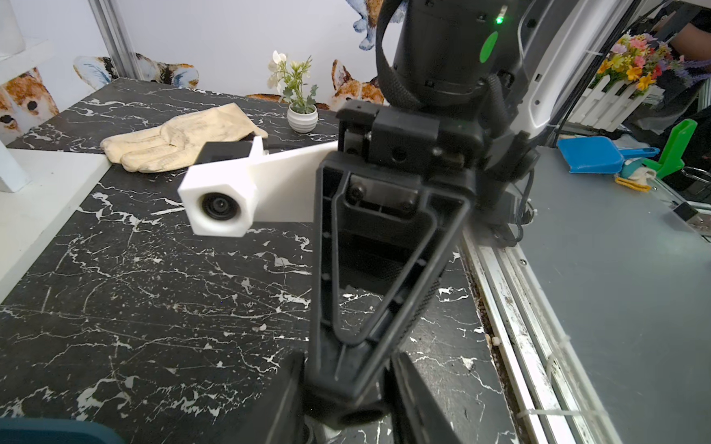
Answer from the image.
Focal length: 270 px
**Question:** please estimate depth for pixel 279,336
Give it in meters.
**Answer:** 0.288 meters

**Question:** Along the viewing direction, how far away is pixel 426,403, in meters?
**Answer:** 0.075 meters

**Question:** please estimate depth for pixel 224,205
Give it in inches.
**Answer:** 5.9 inches

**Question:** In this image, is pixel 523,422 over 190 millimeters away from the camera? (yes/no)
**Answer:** yes

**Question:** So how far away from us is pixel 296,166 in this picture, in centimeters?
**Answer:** 15.3 centimeters

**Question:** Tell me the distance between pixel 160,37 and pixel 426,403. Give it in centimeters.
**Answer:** 86.5 centimeters

